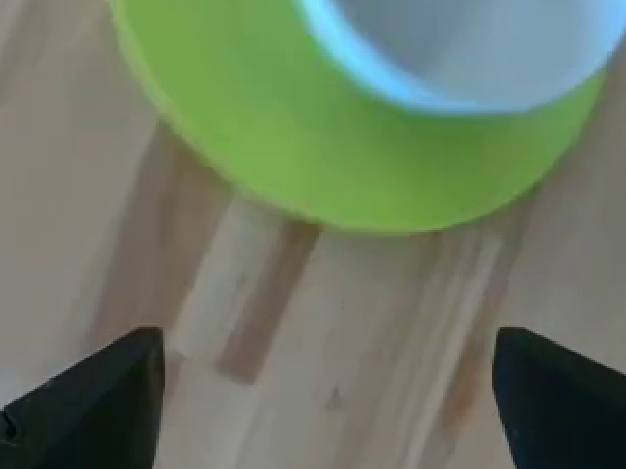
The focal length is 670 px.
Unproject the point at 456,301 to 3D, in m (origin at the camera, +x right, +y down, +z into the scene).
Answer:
(0.067, 0.032, 0.320)

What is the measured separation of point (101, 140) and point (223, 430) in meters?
0.134

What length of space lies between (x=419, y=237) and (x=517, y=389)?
219mm

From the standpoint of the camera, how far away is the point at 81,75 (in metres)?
0.277

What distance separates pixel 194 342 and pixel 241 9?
0.146 meters

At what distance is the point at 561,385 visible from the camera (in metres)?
0.087

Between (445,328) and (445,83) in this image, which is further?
(445,328)

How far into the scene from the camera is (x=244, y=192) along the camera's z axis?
29.3 cm

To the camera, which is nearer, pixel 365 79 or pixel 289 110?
pixel 365 79

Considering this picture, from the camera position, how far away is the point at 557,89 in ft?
0.833

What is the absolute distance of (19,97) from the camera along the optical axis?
26.9cm

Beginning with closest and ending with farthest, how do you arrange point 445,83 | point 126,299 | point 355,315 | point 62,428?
1. point 62,428
2. point 445,83
3. point 126,299
4. point 355,315

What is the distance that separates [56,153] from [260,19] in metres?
0.106

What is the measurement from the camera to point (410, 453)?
12.12 inches

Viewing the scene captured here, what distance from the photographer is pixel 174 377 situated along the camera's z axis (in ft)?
0.916

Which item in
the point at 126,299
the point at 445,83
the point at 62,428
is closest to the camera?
the point at 62,428

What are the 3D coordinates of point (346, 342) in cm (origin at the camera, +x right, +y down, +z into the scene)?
(1.5, 4.9, 30.2)

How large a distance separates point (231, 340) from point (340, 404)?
0.190 ft

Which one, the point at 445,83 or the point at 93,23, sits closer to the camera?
the point at 445,83

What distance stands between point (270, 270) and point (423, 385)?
9.0 centimetres

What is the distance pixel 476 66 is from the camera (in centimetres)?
25.7

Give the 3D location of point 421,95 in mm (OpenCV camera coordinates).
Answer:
(39, -50, 246)

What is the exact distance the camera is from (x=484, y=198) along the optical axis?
0.310 m
